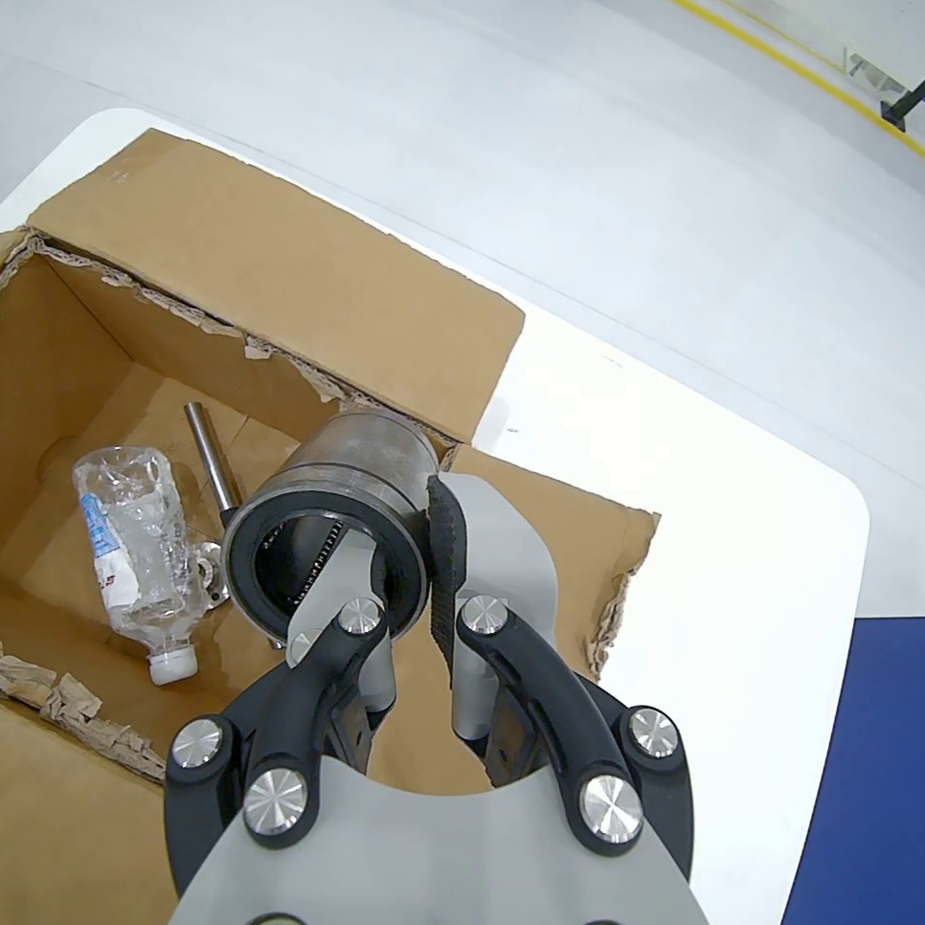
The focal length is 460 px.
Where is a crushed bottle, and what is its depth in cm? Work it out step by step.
Pixel: (129, 535)
Edges: (114, 446), (176, 680)
Apparent span = √((176 - 114)² + (680 - 446)²) = 242 px
True span ≈ 17.6 cm
Distance = focal length × true span / apparent span = 460 × 17.6 / 242 = 33.5 cm
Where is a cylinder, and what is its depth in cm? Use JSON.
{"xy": [353, 480], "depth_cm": 11.4}
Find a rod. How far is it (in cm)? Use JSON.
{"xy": [207, 449], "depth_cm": 39.2}
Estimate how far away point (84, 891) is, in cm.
20.1
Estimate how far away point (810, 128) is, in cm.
163.1
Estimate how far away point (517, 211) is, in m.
1.306
